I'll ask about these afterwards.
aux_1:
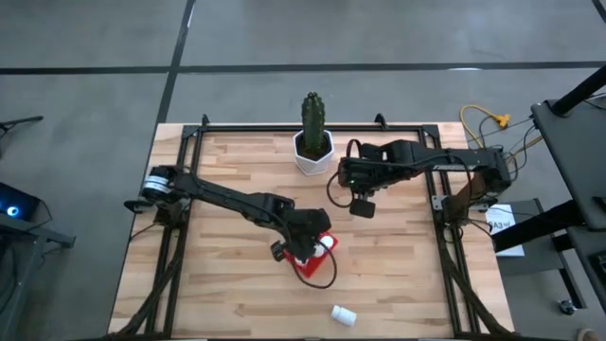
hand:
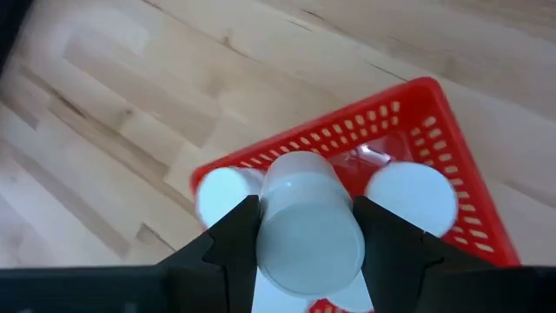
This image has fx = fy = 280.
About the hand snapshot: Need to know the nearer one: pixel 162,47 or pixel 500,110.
Pixel 500,110 is closest.
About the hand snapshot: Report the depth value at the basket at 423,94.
It's 14.6 centimeters away.
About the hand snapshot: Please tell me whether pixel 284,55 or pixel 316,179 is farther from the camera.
Pixel 284,55, I'd say.
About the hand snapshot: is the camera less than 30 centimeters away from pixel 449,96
Yep.
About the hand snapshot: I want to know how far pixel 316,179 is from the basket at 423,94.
Straight line: 8.6 centimeters.
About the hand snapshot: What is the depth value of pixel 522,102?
Maybe 17.3 centimeters.
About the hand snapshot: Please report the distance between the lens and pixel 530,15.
Roughly 17.5 centimeters from the viewpoint.
